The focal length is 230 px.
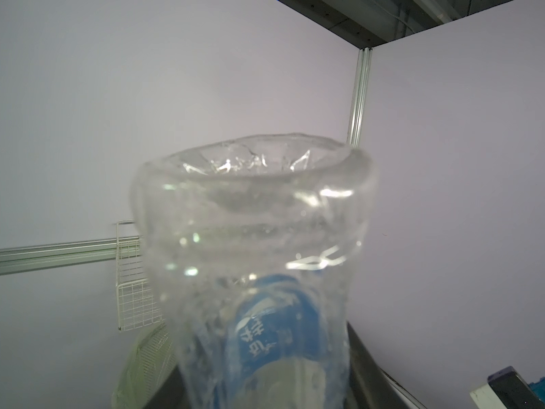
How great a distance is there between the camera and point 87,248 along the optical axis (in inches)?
17.63

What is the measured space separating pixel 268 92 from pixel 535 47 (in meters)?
0.569

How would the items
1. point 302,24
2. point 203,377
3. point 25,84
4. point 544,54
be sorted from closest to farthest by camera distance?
point 203,377
point 25,84
point 544,54
point 302,24

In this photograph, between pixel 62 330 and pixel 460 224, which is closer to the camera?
pixel 62 330

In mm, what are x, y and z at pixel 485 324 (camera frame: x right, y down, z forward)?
(512, 269, 540)

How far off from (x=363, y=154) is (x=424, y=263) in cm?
36.3

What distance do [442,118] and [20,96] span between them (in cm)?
88.0

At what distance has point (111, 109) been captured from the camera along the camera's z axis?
0.438m

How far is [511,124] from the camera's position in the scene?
1.595 feet

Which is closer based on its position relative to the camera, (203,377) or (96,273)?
(203,377)

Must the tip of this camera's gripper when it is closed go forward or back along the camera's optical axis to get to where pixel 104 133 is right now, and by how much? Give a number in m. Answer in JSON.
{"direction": "forward", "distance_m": 0.344}

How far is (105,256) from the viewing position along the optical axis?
0.466 meters

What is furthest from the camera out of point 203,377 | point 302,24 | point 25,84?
point 302,24

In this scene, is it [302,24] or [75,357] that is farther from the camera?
[302,24]

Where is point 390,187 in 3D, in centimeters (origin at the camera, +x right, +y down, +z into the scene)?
(37.6, -4.9, 71.8)

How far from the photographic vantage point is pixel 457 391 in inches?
23.44

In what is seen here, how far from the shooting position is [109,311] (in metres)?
0.508

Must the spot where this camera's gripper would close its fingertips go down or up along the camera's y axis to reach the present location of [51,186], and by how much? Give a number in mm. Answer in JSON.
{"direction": "up", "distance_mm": 79}

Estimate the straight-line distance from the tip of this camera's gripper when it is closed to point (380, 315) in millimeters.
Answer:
821

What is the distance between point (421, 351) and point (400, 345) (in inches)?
2.51

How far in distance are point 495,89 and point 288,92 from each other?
19.04 inches

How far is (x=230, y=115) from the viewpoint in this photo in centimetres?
56.1

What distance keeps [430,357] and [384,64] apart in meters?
0.830

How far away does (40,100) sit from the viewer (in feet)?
1.267

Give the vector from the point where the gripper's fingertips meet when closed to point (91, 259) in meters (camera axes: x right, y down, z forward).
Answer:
(-0.349, 0.050, 0.360)

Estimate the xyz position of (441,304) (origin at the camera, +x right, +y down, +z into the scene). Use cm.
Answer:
(46.1, 25.4, 61.7)

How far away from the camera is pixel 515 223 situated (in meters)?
0.488
